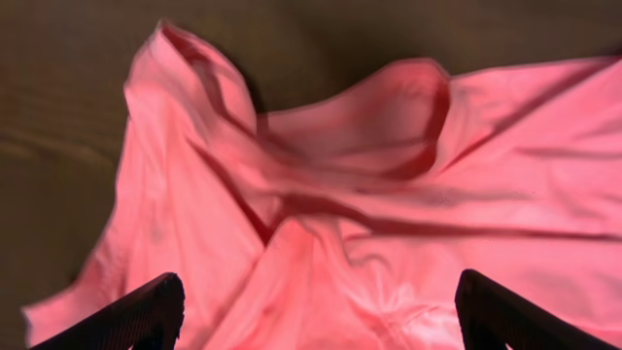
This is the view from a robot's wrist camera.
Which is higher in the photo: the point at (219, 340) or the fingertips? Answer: The fingertips are higher in the photo.
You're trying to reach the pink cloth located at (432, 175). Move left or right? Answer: Right, no doubt.
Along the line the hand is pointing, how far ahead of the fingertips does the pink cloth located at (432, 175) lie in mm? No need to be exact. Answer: 147mm or so.
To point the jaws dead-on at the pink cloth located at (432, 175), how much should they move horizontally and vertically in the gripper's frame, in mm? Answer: The gripper should go 92mm right and 34mm down.
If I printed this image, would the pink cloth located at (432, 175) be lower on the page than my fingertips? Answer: No.
